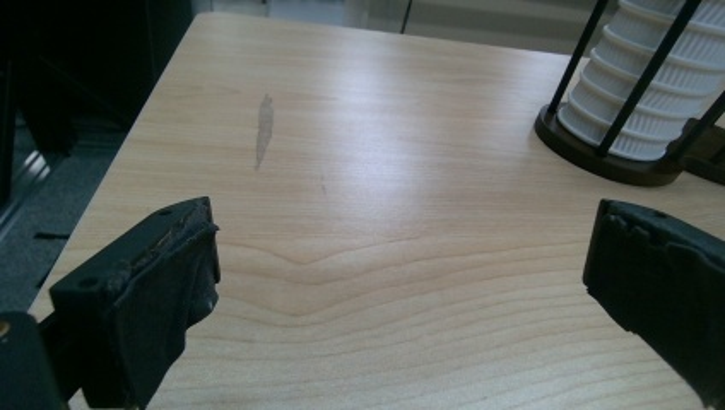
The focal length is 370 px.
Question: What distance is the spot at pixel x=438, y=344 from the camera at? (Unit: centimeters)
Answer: It's 13.8 cm away.

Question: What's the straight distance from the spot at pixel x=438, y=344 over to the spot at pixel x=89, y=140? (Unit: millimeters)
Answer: My estimate is 1382 mm.

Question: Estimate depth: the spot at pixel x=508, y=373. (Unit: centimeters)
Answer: Approximately 13.3 cm.

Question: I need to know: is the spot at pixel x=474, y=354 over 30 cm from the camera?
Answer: no

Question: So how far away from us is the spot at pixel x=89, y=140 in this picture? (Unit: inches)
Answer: That's 45.8 in.

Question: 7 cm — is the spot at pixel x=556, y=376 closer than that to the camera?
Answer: no

